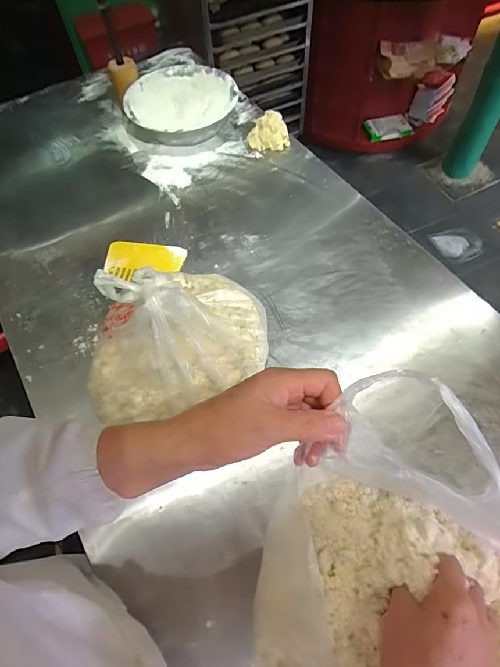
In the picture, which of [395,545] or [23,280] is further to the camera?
[23,280]

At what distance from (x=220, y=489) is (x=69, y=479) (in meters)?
0.350

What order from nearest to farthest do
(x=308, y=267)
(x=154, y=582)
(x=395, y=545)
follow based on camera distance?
(x=395, y=545) → (x=154, y=582) → (x=308, y=267)

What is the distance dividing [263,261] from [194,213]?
21.1 cm

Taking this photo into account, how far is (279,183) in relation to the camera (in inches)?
36.09

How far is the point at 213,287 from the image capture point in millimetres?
713

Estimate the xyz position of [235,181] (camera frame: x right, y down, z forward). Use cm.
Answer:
(-3.5, -36.8, 97.6)

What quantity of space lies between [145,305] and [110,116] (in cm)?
83.4

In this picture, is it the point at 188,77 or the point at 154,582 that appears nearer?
the point at 154,582

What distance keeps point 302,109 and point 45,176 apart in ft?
4.573

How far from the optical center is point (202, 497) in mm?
610

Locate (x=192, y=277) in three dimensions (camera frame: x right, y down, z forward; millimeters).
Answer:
(-104, -101, 730)

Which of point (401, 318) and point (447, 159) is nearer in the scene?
point (401, 318)

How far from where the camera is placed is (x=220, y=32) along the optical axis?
1.597m

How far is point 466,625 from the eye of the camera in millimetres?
295

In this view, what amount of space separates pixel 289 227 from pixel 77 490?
0.702 m

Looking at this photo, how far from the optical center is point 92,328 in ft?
2.493

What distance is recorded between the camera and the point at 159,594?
54.6cm

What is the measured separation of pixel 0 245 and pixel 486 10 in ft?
7.689

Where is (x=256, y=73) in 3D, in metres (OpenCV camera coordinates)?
(0.031, -1.216, 1.888)

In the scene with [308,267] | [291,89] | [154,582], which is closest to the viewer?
[154,582]

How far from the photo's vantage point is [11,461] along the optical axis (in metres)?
0.301

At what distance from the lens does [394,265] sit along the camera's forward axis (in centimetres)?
81.4
